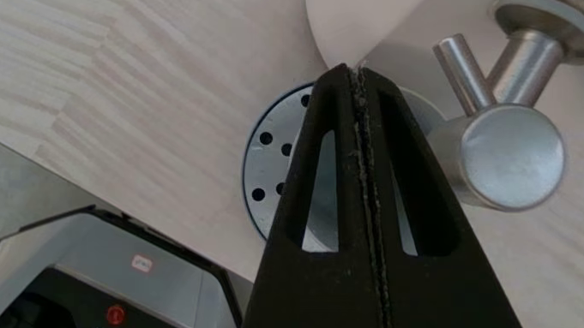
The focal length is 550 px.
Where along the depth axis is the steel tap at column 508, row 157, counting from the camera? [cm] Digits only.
12.5
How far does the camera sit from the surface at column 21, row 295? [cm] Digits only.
91.6
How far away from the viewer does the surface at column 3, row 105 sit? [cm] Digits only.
37.6
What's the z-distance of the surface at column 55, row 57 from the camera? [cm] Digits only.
37.8
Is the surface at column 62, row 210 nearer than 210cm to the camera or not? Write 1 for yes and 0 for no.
1
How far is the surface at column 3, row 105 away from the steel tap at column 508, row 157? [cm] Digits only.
35.3
